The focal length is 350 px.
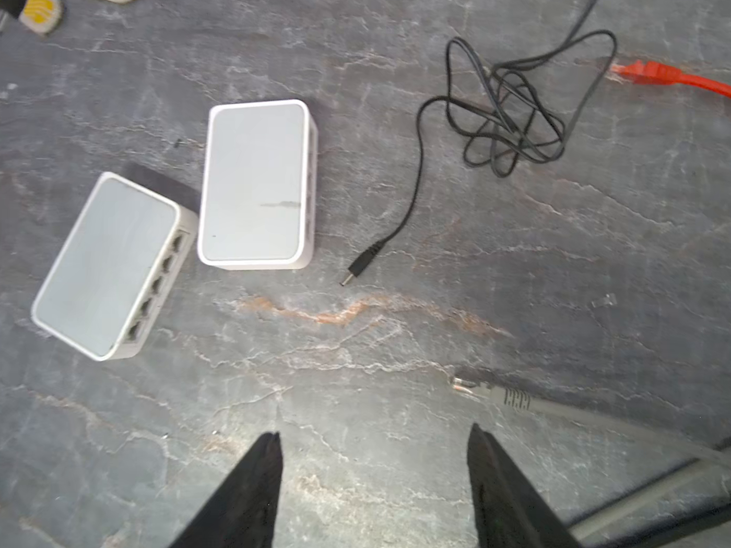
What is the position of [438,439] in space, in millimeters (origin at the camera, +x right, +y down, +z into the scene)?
(44, 91, 213)

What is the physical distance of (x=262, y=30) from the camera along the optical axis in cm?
26.6

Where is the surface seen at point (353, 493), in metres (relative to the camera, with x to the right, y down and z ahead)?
(-0.007, 0.121, 0.217)

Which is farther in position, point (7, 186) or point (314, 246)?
point (7, 186)

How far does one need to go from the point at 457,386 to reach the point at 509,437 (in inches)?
1.64

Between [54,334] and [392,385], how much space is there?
243mm

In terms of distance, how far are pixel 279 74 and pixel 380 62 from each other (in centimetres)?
7.7

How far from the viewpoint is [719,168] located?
207 mm

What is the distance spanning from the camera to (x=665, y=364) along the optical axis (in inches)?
7.86

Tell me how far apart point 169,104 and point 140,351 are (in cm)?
17.4

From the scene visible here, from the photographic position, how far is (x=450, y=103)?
23.6cm

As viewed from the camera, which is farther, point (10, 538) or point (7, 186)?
point (7, 186)

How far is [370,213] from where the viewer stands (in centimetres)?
23.5

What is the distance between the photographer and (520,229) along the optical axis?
0.721 feet

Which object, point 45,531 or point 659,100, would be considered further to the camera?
point 45,531

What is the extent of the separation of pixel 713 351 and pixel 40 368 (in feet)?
1.410

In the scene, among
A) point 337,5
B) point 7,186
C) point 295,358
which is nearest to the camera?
point 295,358

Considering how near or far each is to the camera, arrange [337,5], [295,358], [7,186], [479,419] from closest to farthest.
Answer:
1. [479,419]
2. [295,358]
3. [337,5]
4. [7,186]

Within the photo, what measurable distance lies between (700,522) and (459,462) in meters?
0.123

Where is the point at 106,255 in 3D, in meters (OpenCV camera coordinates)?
(-0.171, -0.012, 0.236)

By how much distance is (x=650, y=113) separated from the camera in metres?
0.217

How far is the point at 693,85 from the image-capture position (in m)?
0.215

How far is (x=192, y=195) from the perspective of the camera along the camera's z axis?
257 mm
